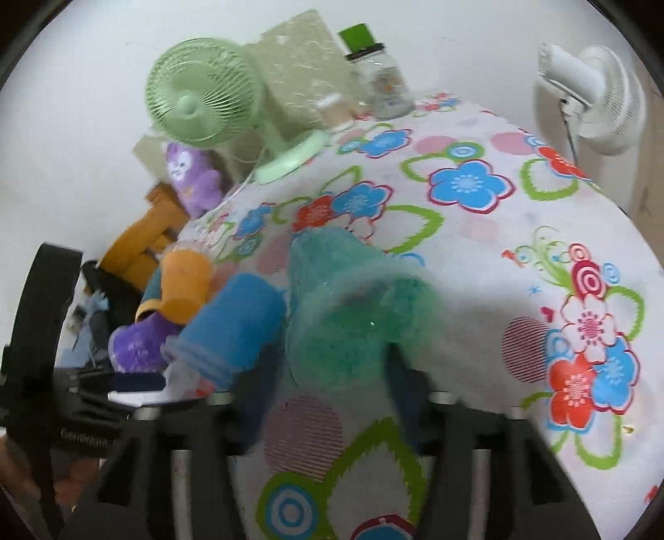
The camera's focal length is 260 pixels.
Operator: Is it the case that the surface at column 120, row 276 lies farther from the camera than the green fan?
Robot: yes
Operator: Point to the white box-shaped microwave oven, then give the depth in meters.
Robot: not in this picture
